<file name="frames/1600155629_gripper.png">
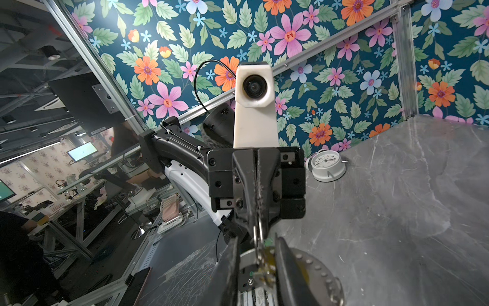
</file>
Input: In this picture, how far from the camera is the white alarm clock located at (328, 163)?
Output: 23.6 inches
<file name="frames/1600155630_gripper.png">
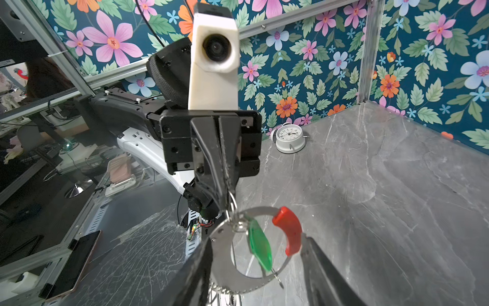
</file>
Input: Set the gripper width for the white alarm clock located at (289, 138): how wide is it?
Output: 4.4 inches
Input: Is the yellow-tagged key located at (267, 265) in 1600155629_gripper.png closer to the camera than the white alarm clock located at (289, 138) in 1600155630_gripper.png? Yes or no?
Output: yes
